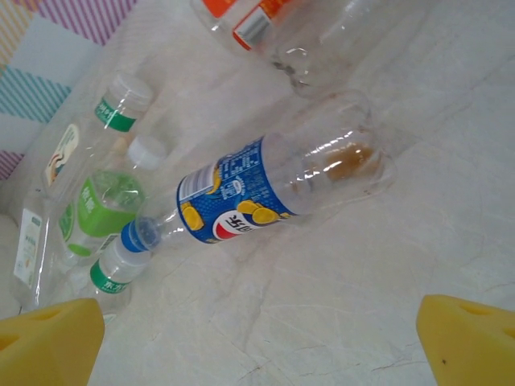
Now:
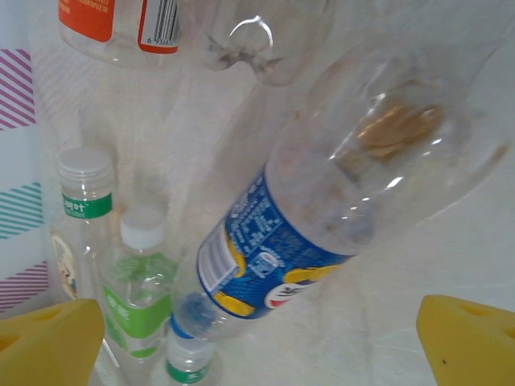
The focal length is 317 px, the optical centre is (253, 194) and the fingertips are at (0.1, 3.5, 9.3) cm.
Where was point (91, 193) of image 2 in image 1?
[122, 109]
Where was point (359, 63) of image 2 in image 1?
[343, 97]
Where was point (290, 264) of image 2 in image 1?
[248, 194]
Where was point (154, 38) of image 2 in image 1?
[243, 33]
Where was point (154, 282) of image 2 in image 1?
[127, 197]
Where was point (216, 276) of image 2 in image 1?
[192, 190]
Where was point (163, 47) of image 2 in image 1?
[244, 42]
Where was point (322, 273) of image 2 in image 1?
[262, 215]
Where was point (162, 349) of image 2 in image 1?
[94, 257]
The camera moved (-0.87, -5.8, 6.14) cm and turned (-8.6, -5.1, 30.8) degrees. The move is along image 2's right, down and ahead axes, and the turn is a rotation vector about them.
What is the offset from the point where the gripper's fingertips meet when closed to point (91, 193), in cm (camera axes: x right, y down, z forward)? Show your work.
Same point in image 1: (122, 109)
Lens distortion: small
Without the rotation = (122, 109) rotated by (8.6, 5.1, -30.8) degrees = (112, 136)
Shift in y = 136 - 193 = -57 px
Pixels from centre = 136 - 194 = -58 px
Depth = (focal length × move down - pixels from centre × move ahead) / shift = (317 × (-5.8) - (-58) × 6.14) / (-57) = (-1838.6 - (-356.12)) / (-57) = -1482.48 / (-57) = 26.0 cm
Right of the camera = (x - centre x) × depth / focal length = (91 - 253) × 26.0 / 317 = -13.3 cm
Down from the camera = (y - centre y) × depth / focal length = (193 - 194) × 26.0 / 317 = -0.1 cm
From the fingertips = (right, down, depth) - fingertips = (-13.3, -0.1, 26.0) - (0.1, 3.5, 9.3) = (-13.4, -3.6, 16.7) cm
Is that point where the fingertips would close? no
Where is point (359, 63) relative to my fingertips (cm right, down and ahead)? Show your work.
Same point in image 1: (343, 97)
Lens distortion: small
Without the rotation = (343, 97) rotated by (8.6, 5.1, -30.8) degrees = (298, -3)
Shift in y = -3 - 63 = -66 px
Pixels from centre = -3 - 194 = -197 px
Depth = (focal length × move down - pixels from centre × move ahead) / shift = (317 × (-5.8) - (-197) × 6.14) / (-66) = (-1838.6 - (-1209.58)) / (-66) = -629.02 / (-66) = 9.5 cm
Right of the camera = (x - centre x) × depth / focal length = (359 - 253) × 9.5 / 317 = 3.2 cm
Down from the camera = (y - centre y) × depth / focal length = (63 - 194) × 9.5 / 317 = -3.9 cm
From the fingertips = (right, down, depth) - fingertips = (3.2, -3.9, 9.5) - (0.1, 3.5, 9.3) = (3.1, -7.4, 0.2) cm
Is that point where the fingertips would close? no
